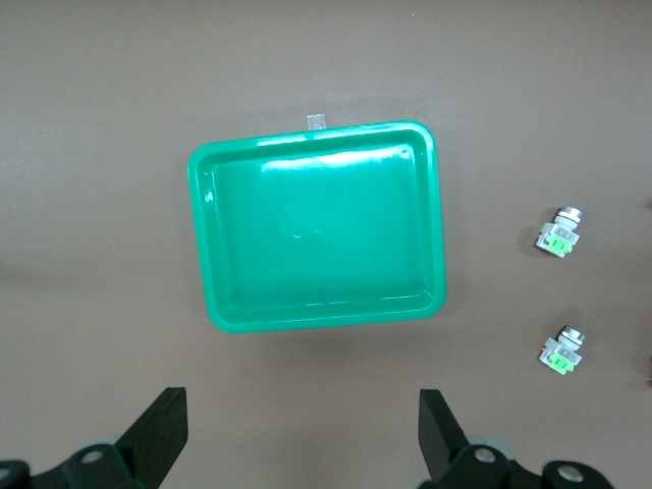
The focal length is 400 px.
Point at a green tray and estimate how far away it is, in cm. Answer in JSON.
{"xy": [318, 223], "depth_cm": 55.8}
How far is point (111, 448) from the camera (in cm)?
10.9
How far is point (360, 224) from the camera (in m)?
0.555
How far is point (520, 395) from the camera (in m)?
0.577
